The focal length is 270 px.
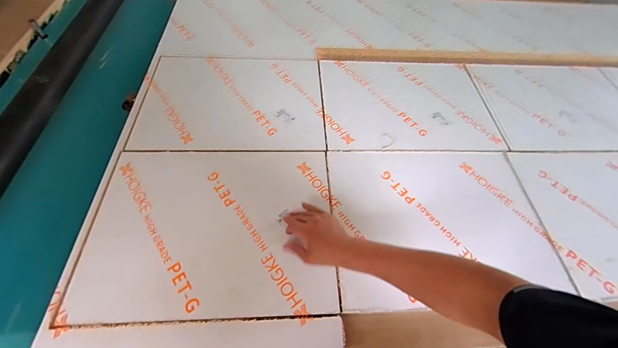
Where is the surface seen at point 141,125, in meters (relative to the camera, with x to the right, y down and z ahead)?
(-0.411, -0.120, 0.655)

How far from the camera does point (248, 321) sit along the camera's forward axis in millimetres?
457

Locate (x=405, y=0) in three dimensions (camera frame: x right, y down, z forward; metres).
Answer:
(0.360, -0.645, 0.993)

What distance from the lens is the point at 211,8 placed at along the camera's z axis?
940 millimetres

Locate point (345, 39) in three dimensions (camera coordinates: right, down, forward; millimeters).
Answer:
(123, -446, 888)

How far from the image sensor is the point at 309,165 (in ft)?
2.063

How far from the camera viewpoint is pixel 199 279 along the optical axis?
0.485 meters

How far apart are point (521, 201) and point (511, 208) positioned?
0.054 m

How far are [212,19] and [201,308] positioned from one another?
2.868ft

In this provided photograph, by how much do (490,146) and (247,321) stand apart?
0.692 meters

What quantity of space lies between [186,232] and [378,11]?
98.8cm

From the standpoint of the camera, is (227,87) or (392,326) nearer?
(392,326)

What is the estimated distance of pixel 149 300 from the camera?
460mm

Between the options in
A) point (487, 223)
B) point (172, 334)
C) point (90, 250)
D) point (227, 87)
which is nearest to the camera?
point (172, 334)

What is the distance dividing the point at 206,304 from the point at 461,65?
91.8cm

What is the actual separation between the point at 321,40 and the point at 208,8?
0.417m

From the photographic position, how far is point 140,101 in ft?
2.281

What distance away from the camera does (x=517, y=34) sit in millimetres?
907

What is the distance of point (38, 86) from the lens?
1.927ft

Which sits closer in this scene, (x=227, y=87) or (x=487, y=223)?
(x=487, y=223)

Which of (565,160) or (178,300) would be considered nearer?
(178,300)

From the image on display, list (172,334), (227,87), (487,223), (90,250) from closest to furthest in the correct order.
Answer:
(172,334) → (90,250) → (487,223) → (227,87)

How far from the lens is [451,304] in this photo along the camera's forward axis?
14.19 inches
